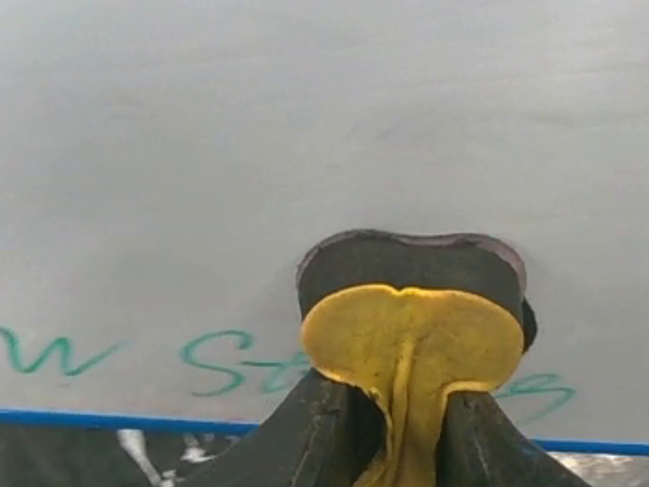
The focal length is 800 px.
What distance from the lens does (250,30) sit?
3.96 inches

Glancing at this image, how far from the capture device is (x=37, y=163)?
12.2 centimetres

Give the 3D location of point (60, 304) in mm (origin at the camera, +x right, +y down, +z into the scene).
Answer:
(-47, 11, 149)

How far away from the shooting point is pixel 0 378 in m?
0.169

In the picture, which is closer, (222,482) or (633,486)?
(222,482)

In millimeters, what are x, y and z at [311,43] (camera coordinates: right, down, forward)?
(-1, -25, 101)

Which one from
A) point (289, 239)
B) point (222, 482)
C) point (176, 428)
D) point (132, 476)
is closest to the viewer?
point (222, 482)

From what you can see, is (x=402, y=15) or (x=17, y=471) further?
(x=17, y=471)

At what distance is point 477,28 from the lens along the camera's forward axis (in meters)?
0.098

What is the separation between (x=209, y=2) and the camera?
0.098m

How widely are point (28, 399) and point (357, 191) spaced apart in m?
0.096

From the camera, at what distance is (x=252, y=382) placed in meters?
0.165

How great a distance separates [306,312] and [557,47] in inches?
2.10

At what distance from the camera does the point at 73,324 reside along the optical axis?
15.5cm

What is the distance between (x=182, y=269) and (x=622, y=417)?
10.2 centimetres

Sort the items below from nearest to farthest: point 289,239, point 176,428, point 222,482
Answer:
point 222,482, point 289,239, point 176,428

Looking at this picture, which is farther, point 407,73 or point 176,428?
point 176,428

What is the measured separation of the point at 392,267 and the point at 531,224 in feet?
0.077

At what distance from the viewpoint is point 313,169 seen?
4.62 inches

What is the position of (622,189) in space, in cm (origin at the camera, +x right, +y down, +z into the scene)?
(4.5, -0.8, 11.7)

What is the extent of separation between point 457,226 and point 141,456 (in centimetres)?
12.7

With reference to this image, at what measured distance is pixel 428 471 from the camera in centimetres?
13.3
